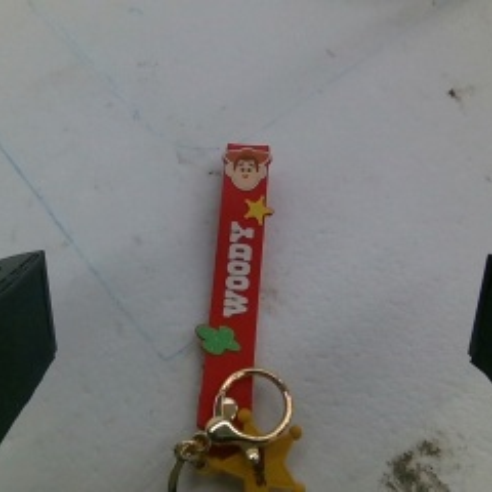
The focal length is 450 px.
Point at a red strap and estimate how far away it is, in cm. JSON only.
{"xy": [228, 335], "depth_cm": 15.0}
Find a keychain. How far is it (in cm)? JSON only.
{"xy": [230, 449], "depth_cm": 13.5}
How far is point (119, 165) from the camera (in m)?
0.183
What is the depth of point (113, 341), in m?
0.156
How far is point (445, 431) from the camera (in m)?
0.145
